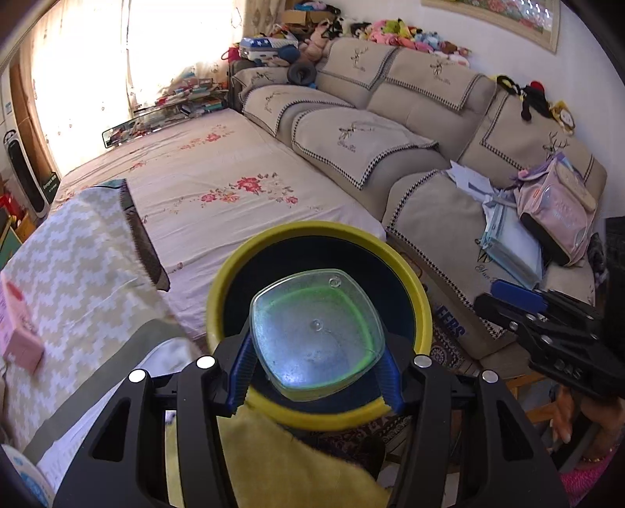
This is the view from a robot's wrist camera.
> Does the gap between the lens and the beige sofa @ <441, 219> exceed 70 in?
No.
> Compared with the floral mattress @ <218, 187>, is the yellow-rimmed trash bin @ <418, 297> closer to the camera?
Yes.
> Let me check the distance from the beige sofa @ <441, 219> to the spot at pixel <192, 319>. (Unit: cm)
86.9 cm.
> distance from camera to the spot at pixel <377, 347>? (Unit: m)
0.085 m.
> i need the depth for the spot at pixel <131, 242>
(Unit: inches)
9.5 in.
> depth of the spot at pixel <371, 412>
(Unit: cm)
16.8 cm.
